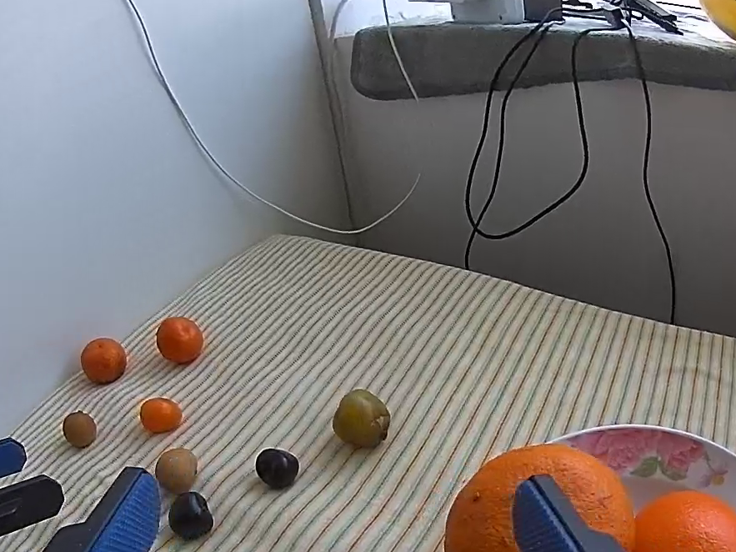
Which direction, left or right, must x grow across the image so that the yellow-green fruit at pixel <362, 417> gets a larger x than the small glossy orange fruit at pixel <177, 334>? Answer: Right.
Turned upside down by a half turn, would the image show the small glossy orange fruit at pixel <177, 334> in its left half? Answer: No.
